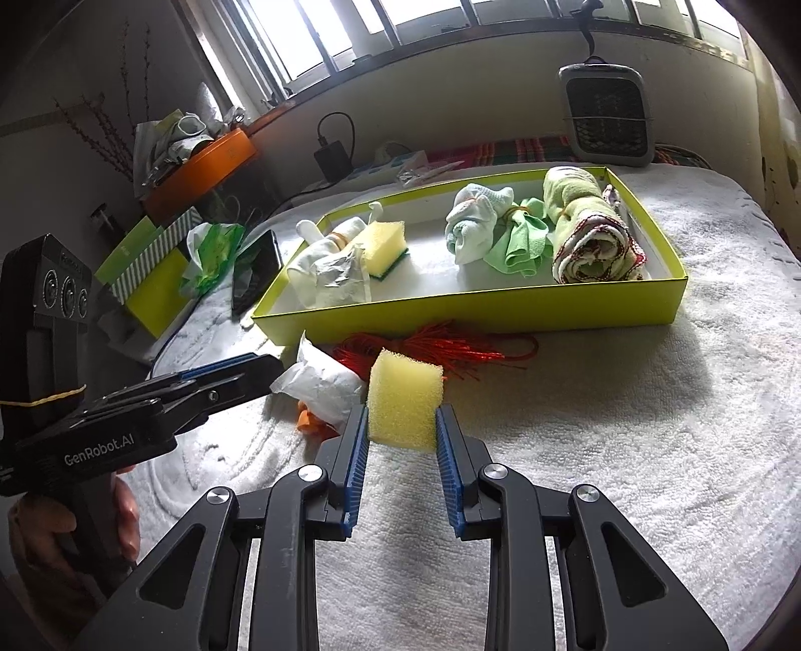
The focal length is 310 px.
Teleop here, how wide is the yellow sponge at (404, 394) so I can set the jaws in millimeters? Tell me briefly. Side to side, the width of the yellow sponge at (404, 394) is about 27 mm.
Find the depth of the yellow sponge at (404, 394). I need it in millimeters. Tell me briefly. The estimated depth of the yellow sponge at (404, 394) from the camera is 113 mm.
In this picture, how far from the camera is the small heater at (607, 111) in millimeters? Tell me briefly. Seen from the camera, the small heater at (607, 111) lies at a depth of 217 mm.
